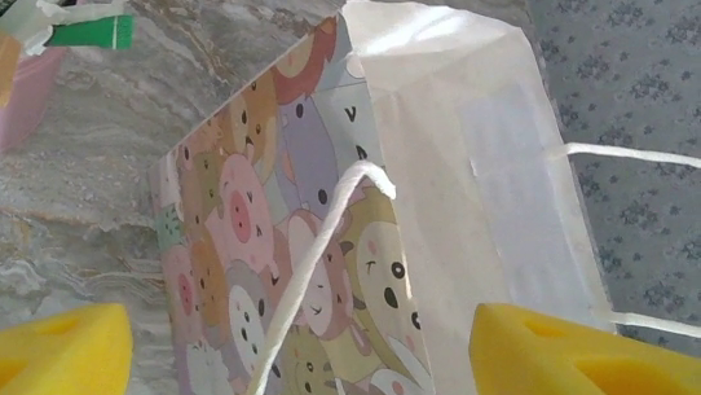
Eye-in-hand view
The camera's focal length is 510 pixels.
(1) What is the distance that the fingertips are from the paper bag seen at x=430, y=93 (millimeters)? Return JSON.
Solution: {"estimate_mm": 202}
